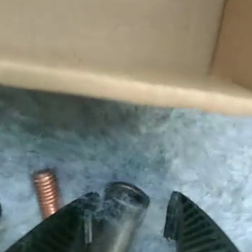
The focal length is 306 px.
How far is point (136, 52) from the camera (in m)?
0.111
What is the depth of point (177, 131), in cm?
11.9
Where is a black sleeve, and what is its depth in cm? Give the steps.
Location: (115, 226)
Opposite edges: (93, 220), (135, 238)
Size in the image = √((135 − 93)² + (238 − 220)²) = 46 px
True size ≈ 1.7 cm
Depth = focal length × true size / size in the image = 306 × 1.7 / 46 = 11.3 cm
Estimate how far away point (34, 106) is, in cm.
11.9
